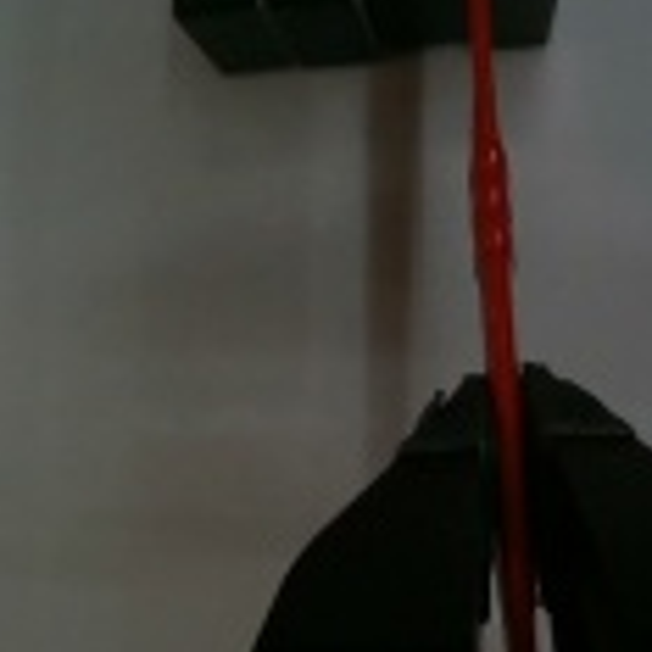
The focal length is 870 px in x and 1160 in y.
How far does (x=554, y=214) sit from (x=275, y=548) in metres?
0.095

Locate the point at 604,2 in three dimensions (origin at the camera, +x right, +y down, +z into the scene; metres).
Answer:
(0.071, -0.062, 0.216)

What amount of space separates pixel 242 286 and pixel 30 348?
5.8 centimetres

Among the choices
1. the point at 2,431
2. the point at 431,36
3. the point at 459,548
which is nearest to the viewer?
the point at 459,548

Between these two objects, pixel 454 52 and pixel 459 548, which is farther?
pixel 454 52

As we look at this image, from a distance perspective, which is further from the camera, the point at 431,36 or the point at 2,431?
the point at 2,431

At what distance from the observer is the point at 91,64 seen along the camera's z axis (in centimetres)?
24.2

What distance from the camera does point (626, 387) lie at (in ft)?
0.686

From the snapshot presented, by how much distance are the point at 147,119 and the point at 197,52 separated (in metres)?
0.019

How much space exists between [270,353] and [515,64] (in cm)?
8.4

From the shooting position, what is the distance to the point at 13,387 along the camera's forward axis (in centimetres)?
24.1

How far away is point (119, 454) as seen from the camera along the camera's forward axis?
23.4 cm

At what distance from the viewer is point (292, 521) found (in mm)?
224

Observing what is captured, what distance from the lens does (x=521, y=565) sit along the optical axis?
4.33 inches

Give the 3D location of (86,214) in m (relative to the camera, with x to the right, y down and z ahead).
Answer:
(-0.063, -0.022, 0.240)

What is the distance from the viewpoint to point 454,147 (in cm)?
22.1

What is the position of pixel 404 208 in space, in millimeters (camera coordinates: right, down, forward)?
(20, -22, 223)

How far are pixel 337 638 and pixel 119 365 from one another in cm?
16.8

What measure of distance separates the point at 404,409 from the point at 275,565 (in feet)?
0.144

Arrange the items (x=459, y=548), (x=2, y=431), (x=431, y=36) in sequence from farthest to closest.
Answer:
(x=2, y=431), (x=431, y=36), (x=459, y=548)

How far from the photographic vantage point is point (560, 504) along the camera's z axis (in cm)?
10.0

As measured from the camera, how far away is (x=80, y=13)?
244mm
